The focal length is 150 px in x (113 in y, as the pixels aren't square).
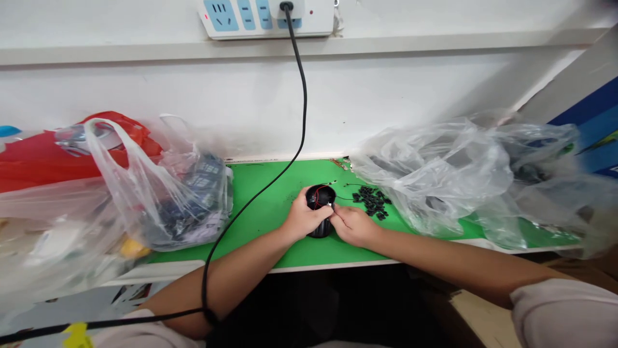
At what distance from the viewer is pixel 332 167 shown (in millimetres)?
479

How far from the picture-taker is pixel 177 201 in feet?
0.78

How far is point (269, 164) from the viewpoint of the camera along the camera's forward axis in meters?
0.48

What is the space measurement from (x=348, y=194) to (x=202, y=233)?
0.33 metres

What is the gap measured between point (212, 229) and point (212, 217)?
0.106 feet

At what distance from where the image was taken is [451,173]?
273 millimetres

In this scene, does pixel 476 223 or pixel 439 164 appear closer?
pixel 439 164

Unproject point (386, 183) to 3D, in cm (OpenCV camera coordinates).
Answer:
(14.1, 2.3, 29.2)

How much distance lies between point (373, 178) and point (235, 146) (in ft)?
1.34

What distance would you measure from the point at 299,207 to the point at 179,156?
0.912 ft

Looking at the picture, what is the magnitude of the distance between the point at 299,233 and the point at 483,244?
1.217 ft

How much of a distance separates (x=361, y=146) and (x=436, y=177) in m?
0.26

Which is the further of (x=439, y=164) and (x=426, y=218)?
(x=426, y=218)

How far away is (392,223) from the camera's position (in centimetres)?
33.7

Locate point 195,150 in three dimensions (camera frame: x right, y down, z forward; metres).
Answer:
(-0.237, -0.064, 0.307)

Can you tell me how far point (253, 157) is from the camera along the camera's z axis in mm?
494

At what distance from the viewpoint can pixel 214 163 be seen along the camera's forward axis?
389mm

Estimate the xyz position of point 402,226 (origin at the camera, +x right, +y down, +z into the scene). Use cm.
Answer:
(19.6, 15.1, 33.0)

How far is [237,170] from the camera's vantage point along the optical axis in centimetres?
47.4

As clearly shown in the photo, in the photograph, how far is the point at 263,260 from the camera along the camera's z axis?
236 mm
